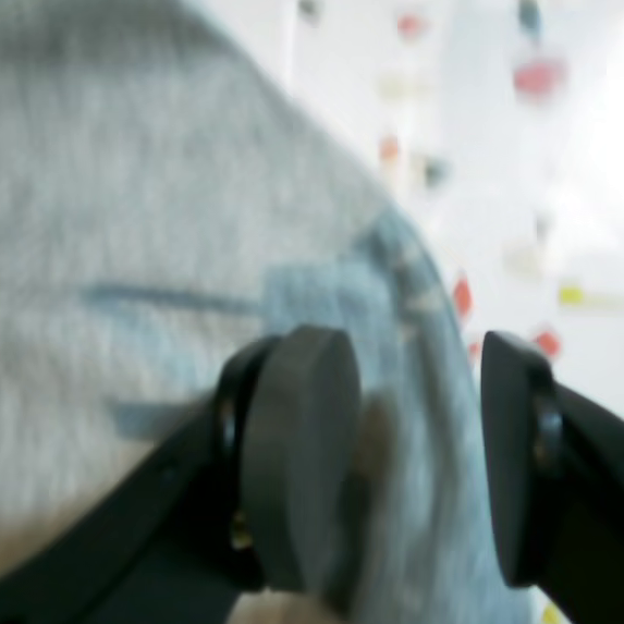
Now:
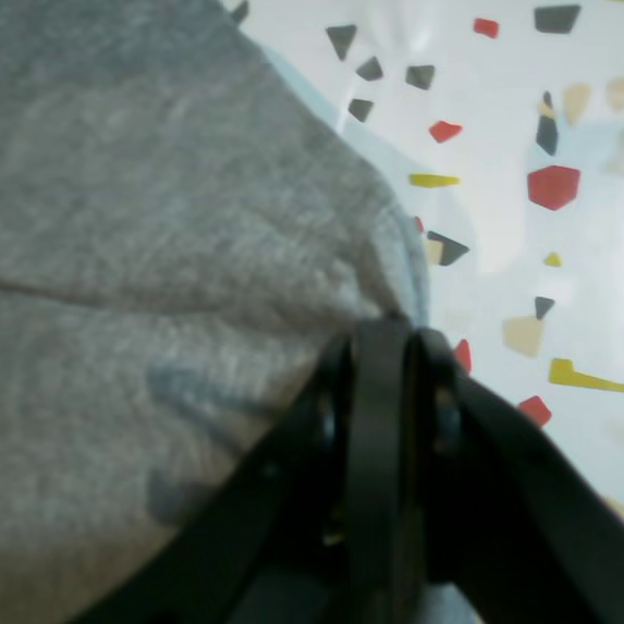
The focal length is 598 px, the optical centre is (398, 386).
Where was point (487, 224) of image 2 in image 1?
[473, 135]
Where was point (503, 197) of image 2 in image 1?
[487, 101]
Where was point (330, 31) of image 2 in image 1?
out of view
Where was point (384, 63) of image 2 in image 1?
out of view
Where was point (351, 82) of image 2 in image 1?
out of view
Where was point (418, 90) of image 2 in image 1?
out of view
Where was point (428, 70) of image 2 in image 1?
out of view
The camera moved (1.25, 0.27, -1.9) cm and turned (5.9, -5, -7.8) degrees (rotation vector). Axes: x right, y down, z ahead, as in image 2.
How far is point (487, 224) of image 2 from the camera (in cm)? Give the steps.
In image 1: (473, 135)
Lens distortion: small
Corrected for the turn = (473, 135) rotated by (-5.9, 5, 7.8) degrees = (552, 217)
Parallax in x = 552 − 487 = 65 px
Pixels from centre = 552 − 398 = 154 px
Depth = (focal length × move right − pixels from centre × move ahead) ÷ parallax = (598 × 1.25 − 154 × (-1.9)) ÷ 65 = (747.5 − (-292.6)) ÷ 65 = 1040.1 ÷ 65 = 16.0 cm
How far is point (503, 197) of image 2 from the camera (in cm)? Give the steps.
In image 1: (487, 101)
Lens distortion: small
Corrected for the turn = (487, 101) rotated by (-5.9, 5, 7.8) degrees = (569, 186)
Parallax in x = 569 − 503 = 66 px
Pixels from centre = 569 − 398 = 171 px
Depth = (focal length × move right − pixels from centre × move ahead) ÷ parallax = (598 × 1.25 − 171 × (-1.9)) ÷ 66 = (747.5 − (-324.9)) ÷ 66 = 1072.4 ÷ 66 = 16.2 cm
